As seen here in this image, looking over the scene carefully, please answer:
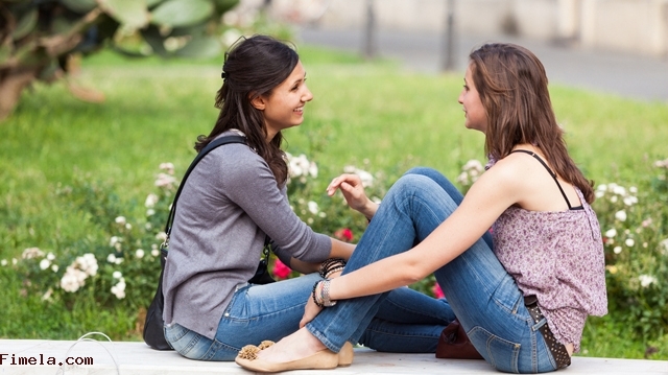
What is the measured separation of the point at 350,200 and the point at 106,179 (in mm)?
5612

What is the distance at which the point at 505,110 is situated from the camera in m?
6.02

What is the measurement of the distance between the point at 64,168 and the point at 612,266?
5350 millimetres

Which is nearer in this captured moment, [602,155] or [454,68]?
[602,155]

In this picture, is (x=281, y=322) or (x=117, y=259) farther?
(x=117, y=259)

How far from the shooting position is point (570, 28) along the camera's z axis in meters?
33.7

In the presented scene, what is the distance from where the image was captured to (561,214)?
5996 millimetres

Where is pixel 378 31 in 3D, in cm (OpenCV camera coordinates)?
(90, -314, 4180)

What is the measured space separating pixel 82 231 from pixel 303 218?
5.50ft

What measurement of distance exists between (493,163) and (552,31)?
95.3 ft

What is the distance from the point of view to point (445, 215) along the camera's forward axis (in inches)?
238

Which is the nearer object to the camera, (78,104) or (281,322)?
(281,322)

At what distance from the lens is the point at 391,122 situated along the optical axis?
1644cm

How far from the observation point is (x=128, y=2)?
14.8 metres

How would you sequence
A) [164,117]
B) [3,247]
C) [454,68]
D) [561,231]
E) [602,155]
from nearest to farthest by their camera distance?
[561,231] < [3,247] < [602,155] < [164,117] < [454,68]

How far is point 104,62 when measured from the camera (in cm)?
2736

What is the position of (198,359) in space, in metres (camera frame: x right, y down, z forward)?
(-0.42, 0.53, 6.39)

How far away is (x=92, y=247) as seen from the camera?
362 inches

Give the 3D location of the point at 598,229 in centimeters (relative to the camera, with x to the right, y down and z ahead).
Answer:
(79, 13, 620)

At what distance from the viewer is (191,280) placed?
6.29m

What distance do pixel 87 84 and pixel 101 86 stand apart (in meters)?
0.40

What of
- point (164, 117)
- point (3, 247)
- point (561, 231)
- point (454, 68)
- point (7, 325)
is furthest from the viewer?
point (454, 68)

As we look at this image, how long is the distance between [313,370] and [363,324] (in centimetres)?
24
